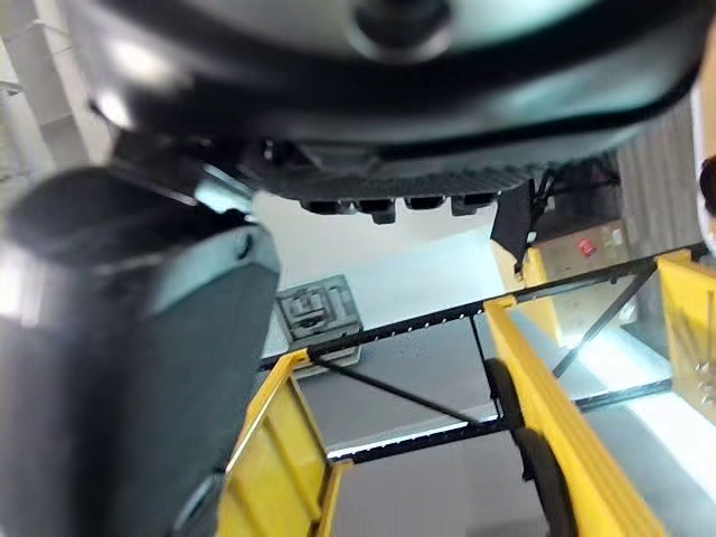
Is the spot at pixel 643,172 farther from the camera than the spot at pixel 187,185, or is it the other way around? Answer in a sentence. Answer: Given the spot at pixel 643,172 and the spot at pixel 187,185, the farther one from the lens is the spot at pixel 643,172.
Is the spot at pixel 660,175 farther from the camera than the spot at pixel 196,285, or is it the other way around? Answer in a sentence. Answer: Given the spot at pixel 660,175 and the spot at pixel 196,285, the farther one from the lens is the spot at pixel 660,175.
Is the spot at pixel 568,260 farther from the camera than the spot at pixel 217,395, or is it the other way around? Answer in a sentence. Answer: Given the spot at pixel 568,260 and the spot at pixel 217,395, the farther one from the lens is the spot at pixel 568,260.
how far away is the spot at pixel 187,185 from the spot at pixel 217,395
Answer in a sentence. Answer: The distance of the spot at pixel 217,395 from the spot at pixel 187,185 is about 3.2 centimetres.
